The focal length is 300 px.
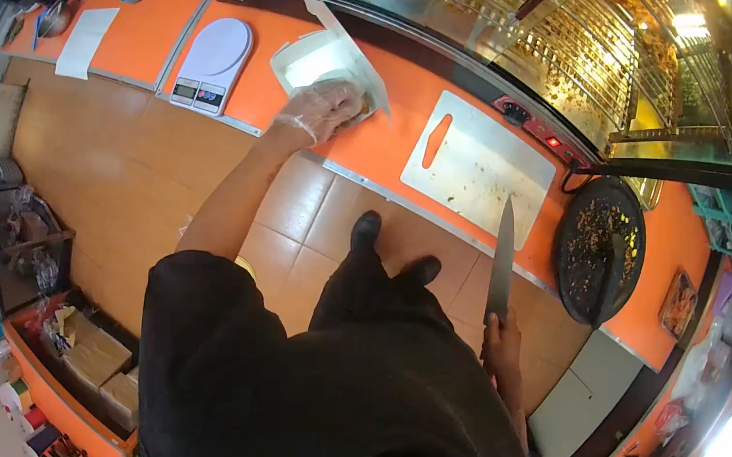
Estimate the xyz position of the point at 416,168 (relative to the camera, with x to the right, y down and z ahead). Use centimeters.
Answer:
(9.5, -11.2, 54.3)

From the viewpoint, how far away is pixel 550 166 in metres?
0.54

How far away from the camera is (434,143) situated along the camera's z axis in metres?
0.54

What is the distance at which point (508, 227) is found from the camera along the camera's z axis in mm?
511

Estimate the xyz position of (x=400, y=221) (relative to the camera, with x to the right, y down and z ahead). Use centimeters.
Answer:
(16.2, -3.3, 139.2)

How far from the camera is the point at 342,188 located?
1.39 metres

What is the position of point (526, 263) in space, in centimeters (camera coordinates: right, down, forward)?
(35.1, 7.0, 58.0)

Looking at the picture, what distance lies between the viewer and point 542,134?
0.48 metres

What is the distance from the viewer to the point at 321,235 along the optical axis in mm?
1421

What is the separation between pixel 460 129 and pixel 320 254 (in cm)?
103.4

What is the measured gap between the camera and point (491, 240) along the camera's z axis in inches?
22.34

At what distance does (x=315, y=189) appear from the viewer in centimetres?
139.2

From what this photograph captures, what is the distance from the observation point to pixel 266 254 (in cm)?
142.9

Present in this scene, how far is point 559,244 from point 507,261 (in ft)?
0.55
